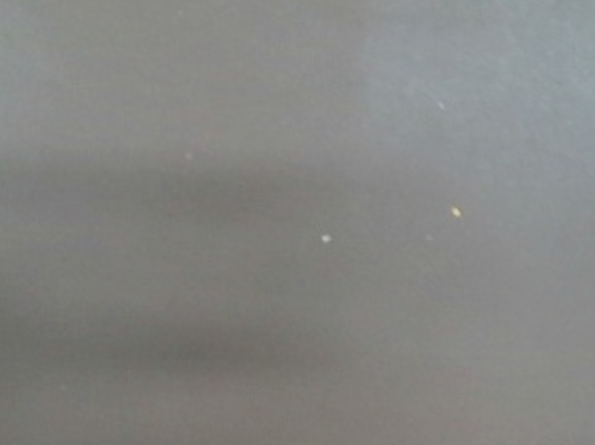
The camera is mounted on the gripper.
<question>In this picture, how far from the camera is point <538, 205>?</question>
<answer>About 469 mm.</answer>
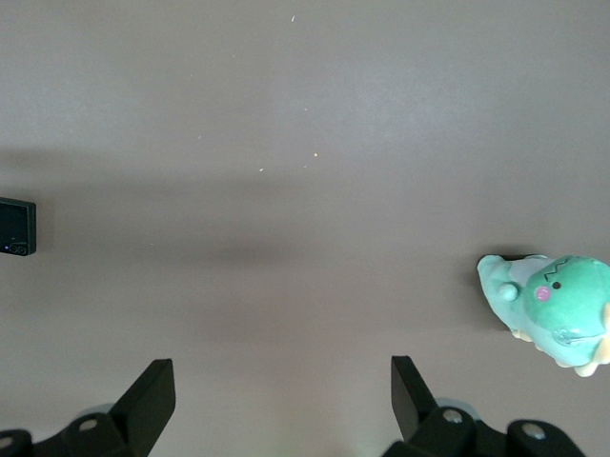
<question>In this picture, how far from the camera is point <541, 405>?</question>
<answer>About 606 mm.</answer>
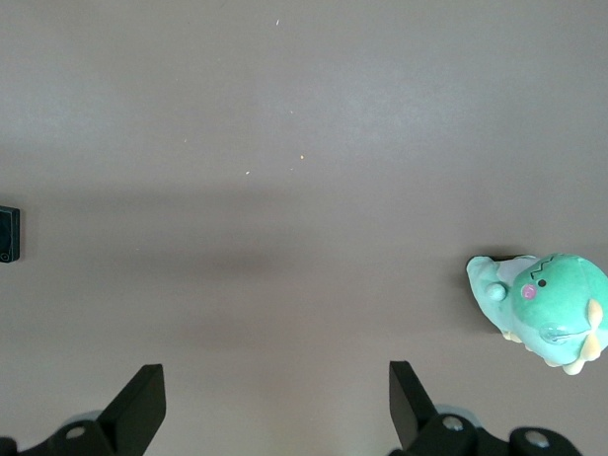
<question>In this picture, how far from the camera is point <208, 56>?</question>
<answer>About 522 mm.</answer>
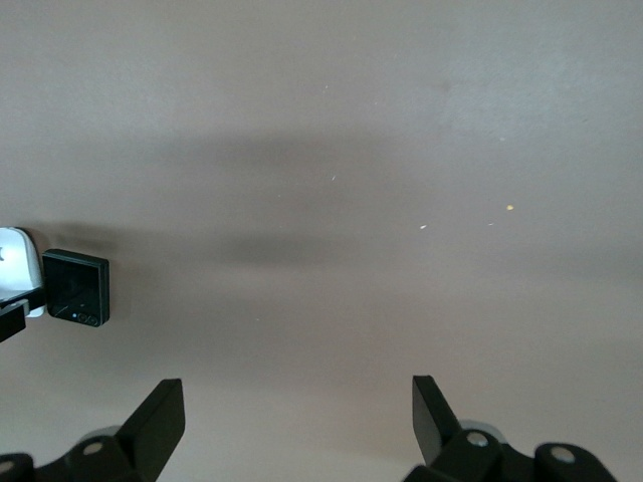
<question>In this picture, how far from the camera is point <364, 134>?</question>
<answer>About 363 mm.</answer>
